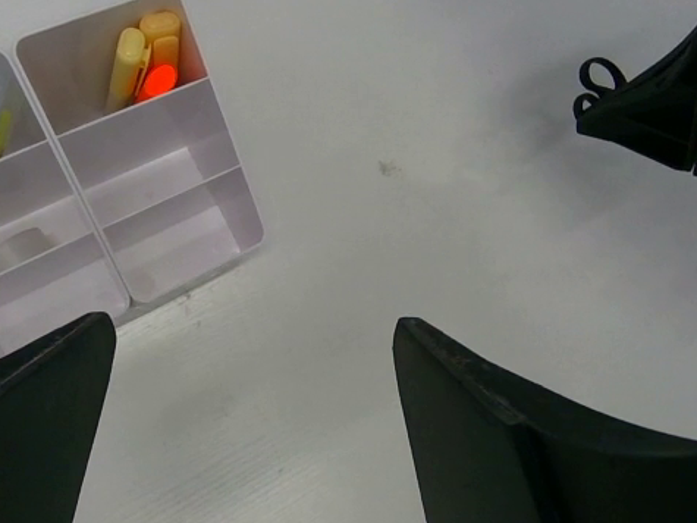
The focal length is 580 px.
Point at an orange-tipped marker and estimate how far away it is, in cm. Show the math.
Position in the image: (160, 80)
Edges: (141, 90), (176, 72)
Span in pixels = √((176 - 141)² + (90 - 72)²) = 39 px
Actual span ≈ 2.4 cm
Depth = focal length · actual span / span in pixels = 580 · 2.4 / 39 = 35.7 cm
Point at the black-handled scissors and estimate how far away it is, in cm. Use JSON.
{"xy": [589, 99], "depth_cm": 42.2}
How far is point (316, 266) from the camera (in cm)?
44.9
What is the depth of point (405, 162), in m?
0.479
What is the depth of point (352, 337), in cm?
44.7
